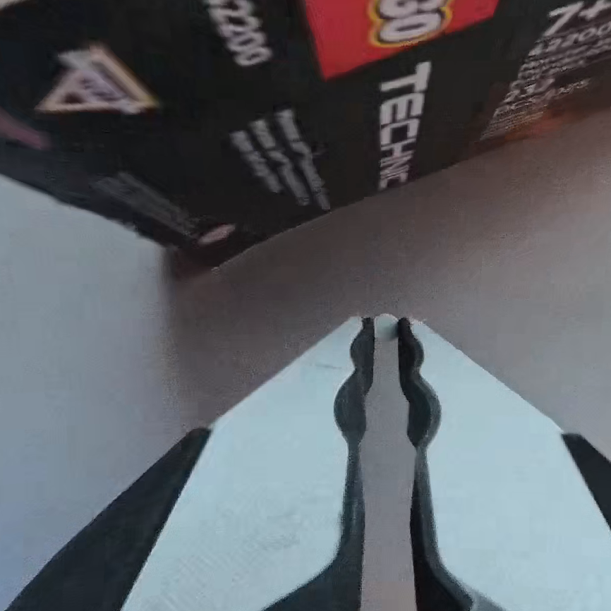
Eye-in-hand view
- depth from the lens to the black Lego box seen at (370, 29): 3.5 in.
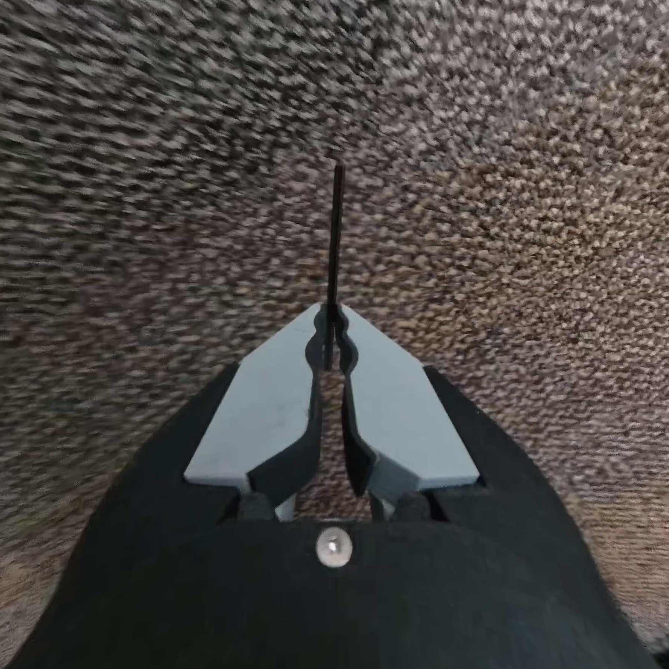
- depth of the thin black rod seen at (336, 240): 5.2 in.
